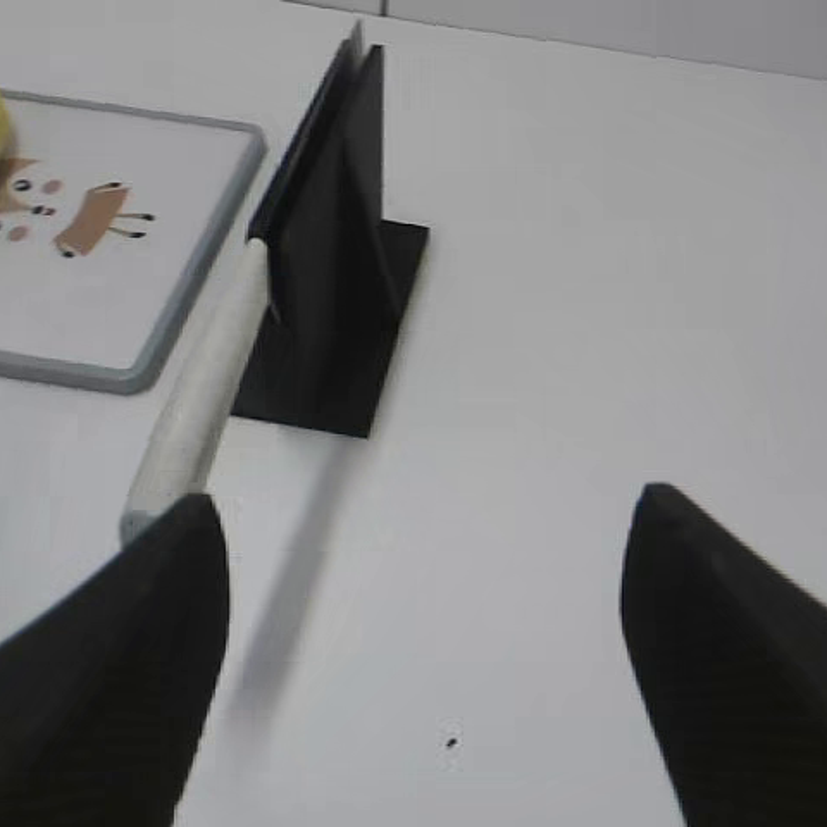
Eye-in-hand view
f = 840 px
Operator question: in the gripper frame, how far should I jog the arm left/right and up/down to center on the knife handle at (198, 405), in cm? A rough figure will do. left: 7 and down: 5
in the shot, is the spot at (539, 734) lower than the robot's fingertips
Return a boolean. true
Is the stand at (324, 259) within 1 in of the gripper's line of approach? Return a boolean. false
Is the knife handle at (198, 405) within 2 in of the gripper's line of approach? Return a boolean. false
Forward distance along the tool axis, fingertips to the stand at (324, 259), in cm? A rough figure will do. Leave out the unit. 27
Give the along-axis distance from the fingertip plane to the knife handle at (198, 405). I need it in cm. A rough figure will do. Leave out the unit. 15
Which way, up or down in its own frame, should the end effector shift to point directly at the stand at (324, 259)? down
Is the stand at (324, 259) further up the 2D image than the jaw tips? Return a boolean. true
